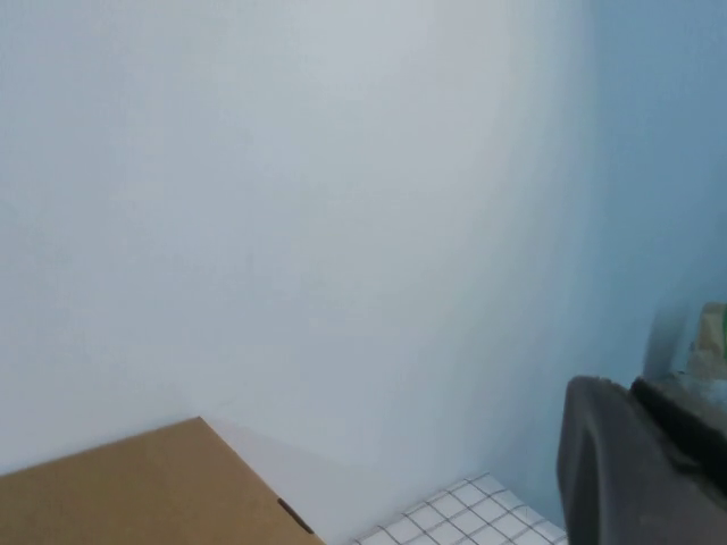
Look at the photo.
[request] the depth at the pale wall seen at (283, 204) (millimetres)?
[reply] 672 millimetres
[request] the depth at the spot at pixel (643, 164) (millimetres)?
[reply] 1142 millimetres
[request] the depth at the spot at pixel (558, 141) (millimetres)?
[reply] 951 millimetres
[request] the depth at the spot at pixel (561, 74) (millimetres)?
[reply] 903 millimetres
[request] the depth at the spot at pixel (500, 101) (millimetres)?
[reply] 838 millimetres
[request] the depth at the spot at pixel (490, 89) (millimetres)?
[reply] 818 millimetres
